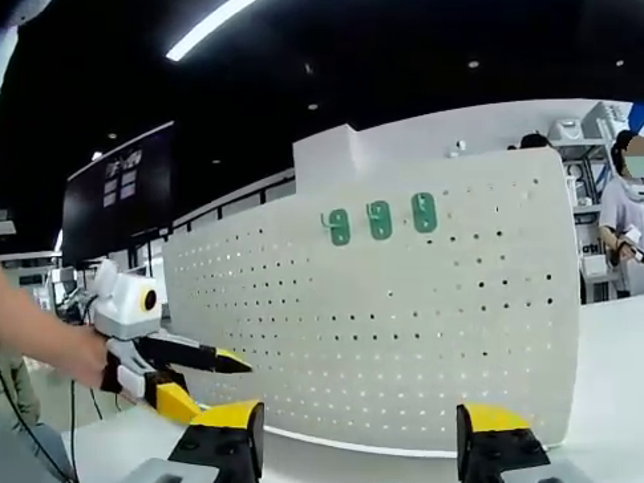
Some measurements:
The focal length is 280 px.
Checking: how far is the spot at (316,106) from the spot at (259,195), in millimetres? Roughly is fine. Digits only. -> 1956
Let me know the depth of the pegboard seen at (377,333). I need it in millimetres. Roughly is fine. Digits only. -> 314
